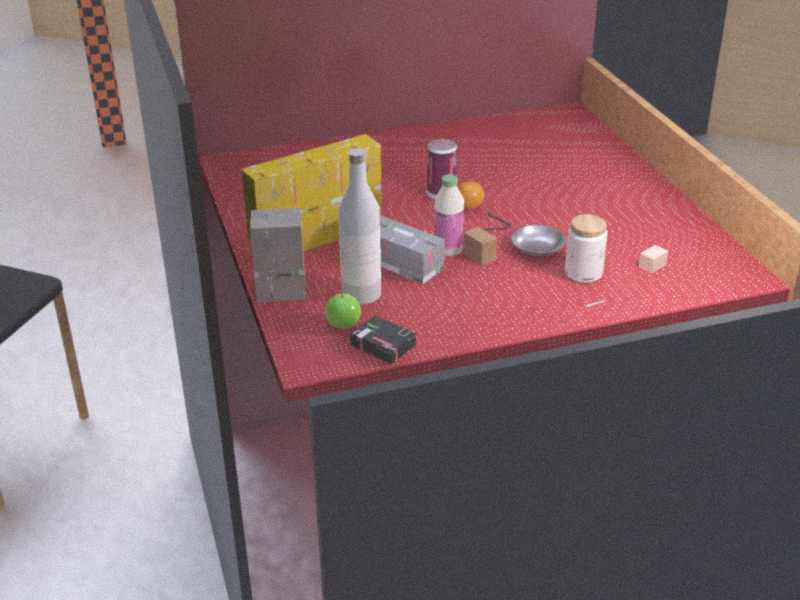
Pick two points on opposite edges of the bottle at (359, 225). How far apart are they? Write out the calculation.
True size ≈ 7.3 cm
Edges: (339, 226), (379, 225)
Size in the image = √((379 − 339)² + (226 − 225)²) = 40 px
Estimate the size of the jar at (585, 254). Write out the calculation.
True size ≈ 13.0 cm
Edges: (583, 282), (589, 215)
Size in the image = √((589 − 583)² + (282 − 215)²) = 67 px
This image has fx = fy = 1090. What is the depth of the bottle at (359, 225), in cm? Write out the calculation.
Depth = focal length × true size ÷ size in the image = 1090 × 7.3 ÷ 40 = 198.9 cm
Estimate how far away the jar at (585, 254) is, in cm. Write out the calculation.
Depth = focal length × true size ÷ size in the image = 1090 × 13.0 ÷ 67 = 211.5 cm
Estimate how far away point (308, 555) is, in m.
2.71
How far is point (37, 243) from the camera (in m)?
3.98
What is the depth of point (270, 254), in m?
2.04
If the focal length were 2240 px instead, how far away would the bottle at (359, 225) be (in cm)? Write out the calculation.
Depth = focal length × true size ÷ size in the image = 2240 × 7.3 ÷ 40 = 408.8 cm
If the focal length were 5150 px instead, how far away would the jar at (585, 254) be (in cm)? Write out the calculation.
Depth = focal length × true size ÷ size in the image = 5150 × 13.0 ÷ 67 = 999.3 cm
